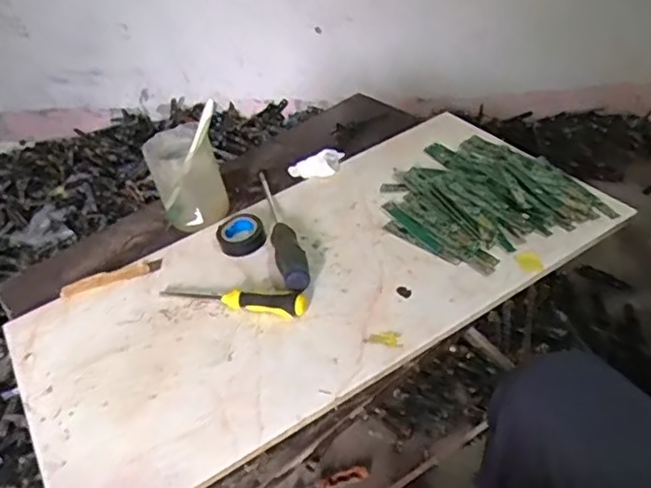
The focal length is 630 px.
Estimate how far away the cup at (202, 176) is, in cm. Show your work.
Edges: (169, 129), (206, 227)
True size across the view ≈ 12.3 cm
Size in the image = √((206 − 169)² + (227 − 129)²) = 105 px
Distance = focal length × true size / size in the image = 630 × 12.3 / 105 = 73.8 cm
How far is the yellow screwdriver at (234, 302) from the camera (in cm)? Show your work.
Edges: (161, 295), (307, 301)
True size across the view ≈ 14.8 cm
Size in the image = √((307 − 161)² + (301 − 295)²) = 146 px
Distance = focal length × true size / size in the image = 630 × 14.8 / 146 = 63.9 cm
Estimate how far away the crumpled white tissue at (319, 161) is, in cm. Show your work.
Edges: (293, 177), (344, 152)
True size across the view ≈ 7.0 cm
Size in the image = √((344 − 293)² + (177 − 152)²) = 57 px
Distance = focal length × true size / size in the image = 630 × 7.0 / 57 = 77.4 cm
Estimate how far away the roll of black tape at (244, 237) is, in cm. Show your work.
Edges: (216, 235), (266, 235)
True size across the view ≈ 5.6 cm
Size in the image = 266 − 216 = 50 px
Distance = focal length × true size / size in the image = 630 × 5.6 / 50 = 70.6 cm
